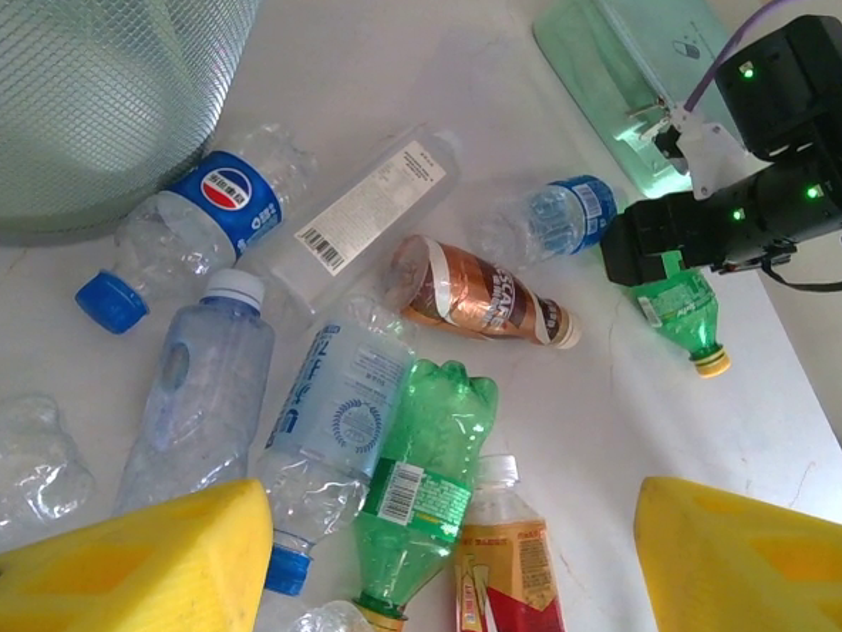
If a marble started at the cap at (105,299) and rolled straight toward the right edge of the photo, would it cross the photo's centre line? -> yes
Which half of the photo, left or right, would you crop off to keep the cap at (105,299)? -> right
